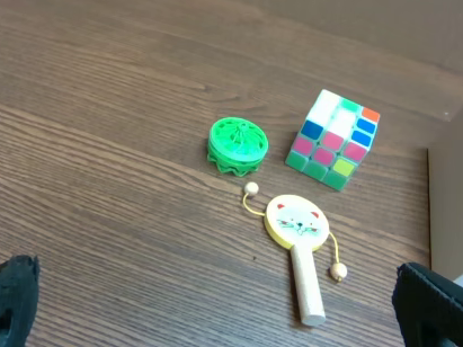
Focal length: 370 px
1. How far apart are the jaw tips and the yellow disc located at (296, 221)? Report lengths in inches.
My estimate: 7.7 in.
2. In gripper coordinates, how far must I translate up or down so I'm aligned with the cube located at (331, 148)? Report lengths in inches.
It's 2.5 in down.
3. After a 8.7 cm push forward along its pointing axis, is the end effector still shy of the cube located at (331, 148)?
yep
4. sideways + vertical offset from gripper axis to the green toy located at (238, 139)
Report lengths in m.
Move 0.016 m right and 0.061 m down.
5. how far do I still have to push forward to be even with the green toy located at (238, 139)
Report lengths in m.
Approximately 0.213 m.
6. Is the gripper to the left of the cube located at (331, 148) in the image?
yep
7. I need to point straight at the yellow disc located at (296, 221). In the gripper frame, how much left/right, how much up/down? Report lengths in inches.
Go 2.3 in right and 4.1 in down.
